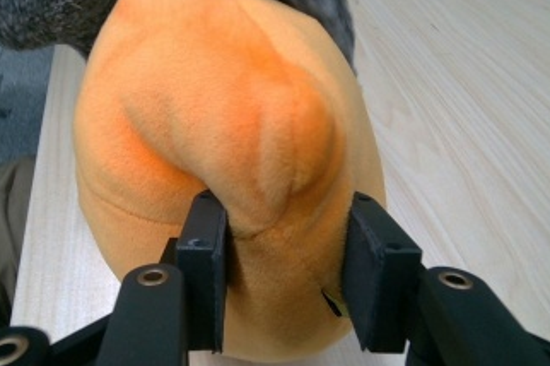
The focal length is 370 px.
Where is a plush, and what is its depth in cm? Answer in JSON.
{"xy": [221, 106], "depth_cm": 7.6}
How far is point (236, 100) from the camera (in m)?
0.08
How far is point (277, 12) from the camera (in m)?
0.09
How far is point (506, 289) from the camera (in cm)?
19.1
